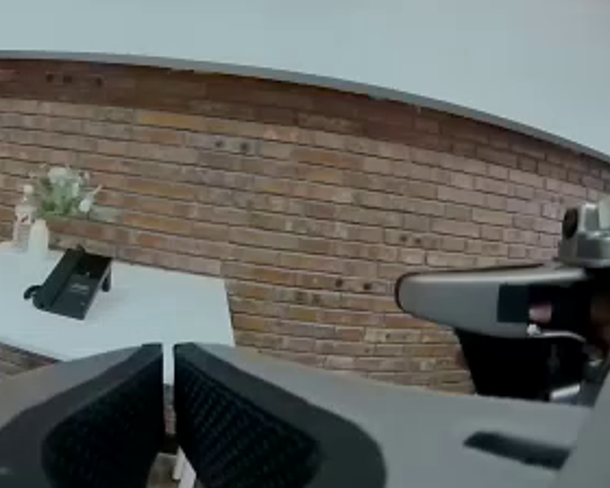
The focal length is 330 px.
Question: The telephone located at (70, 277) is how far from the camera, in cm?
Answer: 60.4

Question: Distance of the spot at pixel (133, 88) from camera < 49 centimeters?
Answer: no

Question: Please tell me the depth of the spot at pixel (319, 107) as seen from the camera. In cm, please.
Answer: 110.6

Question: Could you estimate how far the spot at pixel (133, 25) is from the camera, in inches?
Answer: 30.0

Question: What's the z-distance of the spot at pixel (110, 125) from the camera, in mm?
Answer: 914

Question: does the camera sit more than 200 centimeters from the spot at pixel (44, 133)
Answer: no

